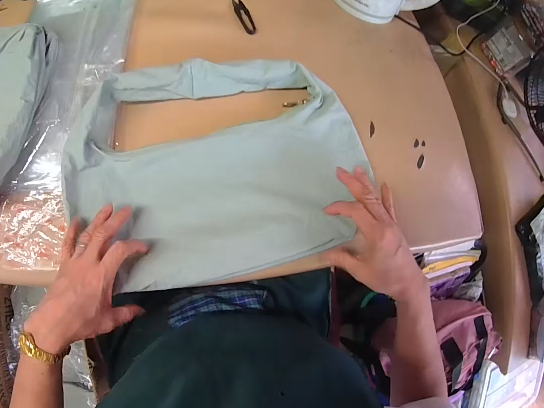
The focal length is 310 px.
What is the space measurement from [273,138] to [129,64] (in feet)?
0.81

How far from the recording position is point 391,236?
0.32 meters

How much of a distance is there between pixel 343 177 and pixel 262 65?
18.3 cm

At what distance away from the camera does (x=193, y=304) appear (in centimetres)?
38.6

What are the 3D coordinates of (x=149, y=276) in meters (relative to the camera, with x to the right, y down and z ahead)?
(-0.135, 0.081, 0.314)

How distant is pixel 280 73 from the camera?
0.39 m

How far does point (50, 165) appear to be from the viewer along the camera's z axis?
0.33m

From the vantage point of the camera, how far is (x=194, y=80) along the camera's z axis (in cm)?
37.5

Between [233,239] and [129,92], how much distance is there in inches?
9.15

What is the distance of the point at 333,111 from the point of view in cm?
40.7

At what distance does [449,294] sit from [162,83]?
2.177 ft

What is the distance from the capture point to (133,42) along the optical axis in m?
0.39

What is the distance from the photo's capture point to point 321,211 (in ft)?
1.23

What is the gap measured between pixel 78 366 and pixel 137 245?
59.3 centimetres

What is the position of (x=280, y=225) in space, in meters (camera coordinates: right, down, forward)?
(0.011, 0.025, 0.366)

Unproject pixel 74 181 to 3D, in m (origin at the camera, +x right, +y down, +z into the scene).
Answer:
(-0.241, -0.029, 0.318)

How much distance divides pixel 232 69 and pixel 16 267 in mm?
403

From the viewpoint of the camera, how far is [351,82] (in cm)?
45.0
